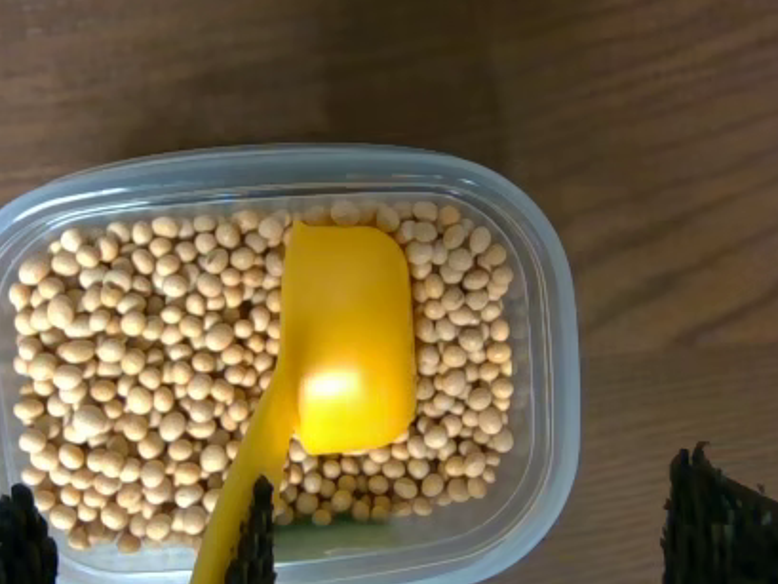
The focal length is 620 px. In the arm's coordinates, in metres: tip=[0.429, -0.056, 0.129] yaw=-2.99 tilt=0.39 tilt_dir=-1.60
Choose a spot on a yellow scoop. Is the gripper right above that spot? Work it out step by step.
Yellow scoop: pixel (339, 394)
Where the gripper would land: (323, 442)
Gap right in the picture ≈ 0.004 m
Gap up in the picture ≈ 0.014 m
Picture right, in the arm's axes = (cos(yaw), sin(yaw)) = (cos(-2.99), sin(-2.99)) = (-0.989, -0.151)
Picture up, in the arm's axes = (-sin(yaw), cos(yaw)) = (0.151, -0.989)
Move = gap right * picture right + gap up * picture up = 0.004 * (-0.989, -0.151) + 0.014 * (0.151, -0.989) = (-0.002, -0.014) m
New position = tip + move = (0.429, -0.056) + (-0.002, -0.014) = (0.427, -0.070) m
Distance to move = sqrt((-0.002)^2 + (-0.014)^2) = 0.014 m
Lined up (within 0.02 m)? 0.014 < 0.02, so yes
